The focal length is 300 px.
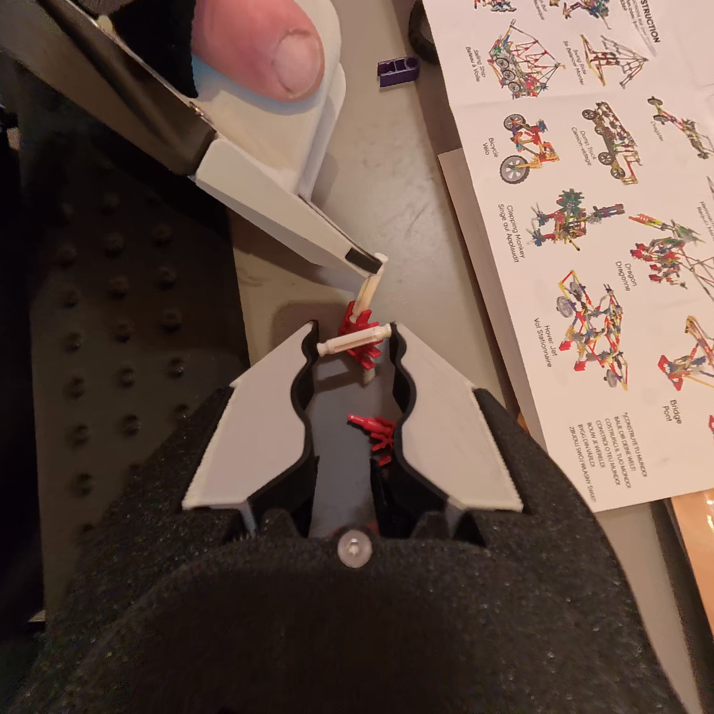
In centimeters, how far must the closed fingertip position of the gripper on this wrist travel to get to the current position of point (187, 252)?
9.1

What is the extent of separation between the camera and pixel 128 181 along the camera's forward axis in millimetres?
150

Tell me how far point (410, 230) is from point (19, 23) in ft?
0.46

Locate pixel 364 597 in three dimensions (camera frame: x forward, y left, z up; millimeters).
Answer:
(46, -1, -37)

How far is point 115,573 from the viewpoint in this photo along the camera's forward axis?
0.05 metres

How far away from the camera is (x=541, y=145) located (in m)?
0.14

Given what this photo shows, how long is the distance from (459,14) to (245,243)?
0.16 m

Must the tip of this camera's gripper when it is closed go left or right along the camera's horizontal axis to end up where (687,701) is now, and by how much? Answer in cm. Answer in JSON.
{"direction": "right", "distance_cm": 14.2}

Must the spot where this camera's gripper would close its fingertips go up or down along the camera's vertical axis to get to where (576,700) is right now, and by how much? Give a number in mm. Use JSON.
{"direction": "down", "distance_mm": 57}

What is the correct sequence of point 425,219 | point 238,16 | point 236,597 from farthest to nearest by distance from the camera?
point 425,219 → point 238,16 → point 236,597

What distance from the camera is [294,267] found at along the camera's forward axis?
0.16m

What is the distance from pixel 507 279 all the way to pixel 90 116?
0.735 ft

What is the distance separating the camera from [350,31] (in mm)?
179

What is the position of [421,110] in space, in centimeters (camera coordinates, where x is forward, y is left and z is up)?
(17.1, -3.7, 14.1)

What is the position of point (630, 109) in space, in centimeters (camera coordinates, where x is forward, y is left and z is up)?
(15.0, -13.7, 12.3)

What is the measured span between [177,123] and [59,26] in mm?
24

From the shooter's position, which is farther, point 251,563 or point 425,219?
point 425,219

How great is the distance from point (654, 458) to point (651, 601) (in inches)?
2.79

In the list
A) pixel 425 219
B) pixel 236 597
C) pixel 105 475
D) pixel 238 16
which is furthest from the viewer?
pixel 425 219

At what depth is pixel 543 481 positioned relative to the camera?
2.63 inches

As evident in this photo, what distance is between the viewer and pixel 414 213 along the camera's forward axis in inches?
6.43

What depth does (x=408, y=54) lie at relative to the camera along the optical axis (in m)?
0.18

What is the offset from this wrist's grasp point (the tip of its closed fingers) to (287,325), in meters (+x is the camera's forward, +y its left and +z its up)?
(0.006, 0.037, 0.002)

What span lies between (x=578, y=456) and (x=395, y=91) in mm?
212

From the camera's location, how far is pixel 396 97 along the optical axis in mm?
172

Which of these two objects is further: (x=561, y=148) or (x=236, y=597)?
(x=561, y=148)

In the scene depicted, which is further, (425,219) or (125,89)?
(425,219)
